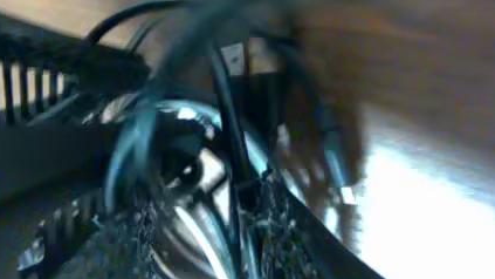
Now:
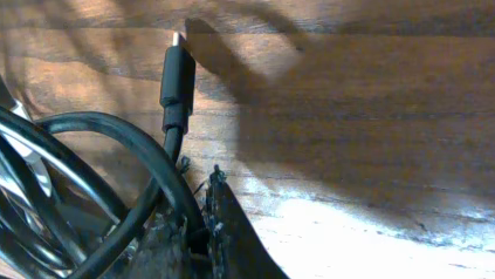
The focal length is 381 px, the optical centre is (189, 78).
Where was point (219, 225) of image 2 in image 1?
on the gripper
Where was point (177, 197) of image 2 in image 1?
on the gripper
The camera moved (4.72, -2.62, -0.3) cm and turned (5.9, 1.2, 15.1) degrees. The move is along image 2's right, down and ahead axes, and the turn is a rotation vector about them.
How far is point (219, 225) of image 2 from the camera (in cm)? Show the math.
Match in image 1: it moves with the camera, so can't triangulate
Depth by eye ≈ 7.2 cm
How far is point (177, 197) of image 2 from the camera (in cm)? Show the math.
Match in image 1: it moves with the camera, so can't triangulate
Depth by eye ≈ 8.6 cm
